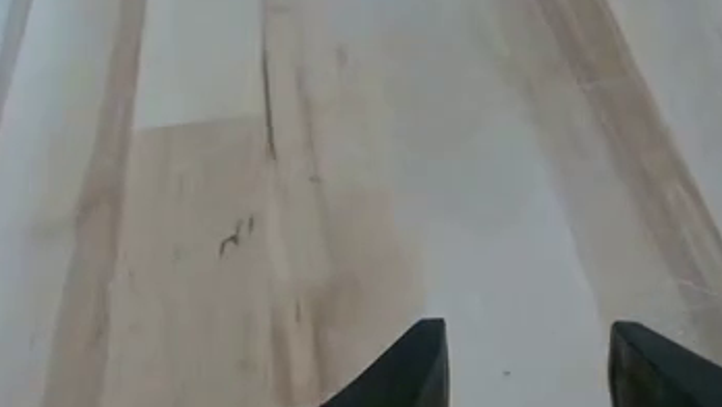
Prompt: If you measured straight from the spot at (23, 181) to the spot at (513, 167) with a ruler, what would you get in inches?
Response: approx. 6.3 inches

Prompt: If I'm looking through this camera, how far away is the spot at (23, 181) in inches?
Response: approx. 9.3 inches

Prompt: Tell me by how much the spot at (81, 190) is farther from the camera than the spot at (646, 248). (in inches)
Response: approx. 1.6 inches

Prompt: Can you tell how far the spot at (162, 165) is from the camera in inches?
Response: approx. 9.2 inches

